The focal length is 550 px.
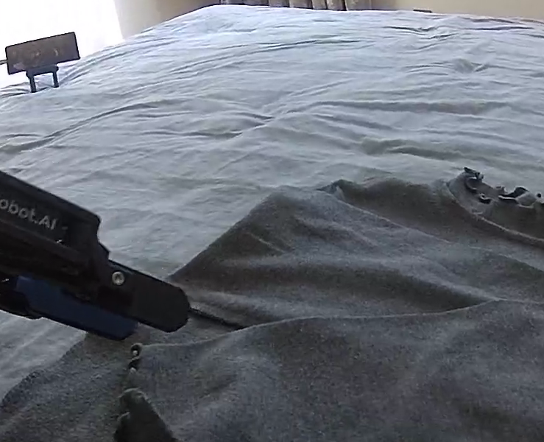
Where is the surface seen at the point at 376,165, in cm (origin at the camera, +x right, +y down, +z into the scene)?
(8.6, -4.8, 44.8)

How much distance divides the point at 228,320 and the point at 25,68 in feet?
3.434

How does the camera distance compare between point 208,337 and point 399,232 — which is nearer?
point 208,337

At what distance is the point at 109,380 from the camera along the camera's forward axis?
0.240 metres

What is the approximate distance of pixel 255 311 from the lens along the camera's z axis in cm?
26.8

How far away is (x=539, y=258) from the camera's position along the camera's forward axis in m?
0.299

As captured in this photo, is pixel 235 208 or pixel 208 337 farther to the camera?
pixel 235 208

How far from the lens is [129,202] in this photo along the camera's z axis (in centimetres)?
44.0

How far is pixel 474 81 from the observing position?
690 mm

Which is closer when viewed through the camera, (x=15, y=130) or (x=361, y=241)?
(x=361, y=241)

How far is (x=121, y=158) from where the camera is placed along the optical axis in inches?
21.58

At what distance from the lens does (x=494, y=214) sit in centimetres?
34.2

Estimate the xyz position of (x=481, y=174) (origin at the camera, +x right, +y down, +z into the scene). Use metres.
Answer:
(0.155, -0.039, 0.388)

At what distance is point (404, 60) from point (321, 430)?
2.445 ft

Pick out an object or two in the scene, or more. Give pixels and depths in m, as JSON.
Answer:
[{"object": "sleeve", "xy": [444, 384], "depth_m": 0.207}]

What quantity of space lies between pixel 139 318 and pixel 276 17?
1471mm

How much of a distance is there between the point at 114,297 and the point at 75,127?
0.575m

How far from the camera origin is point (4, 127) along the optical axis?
823 millimetres
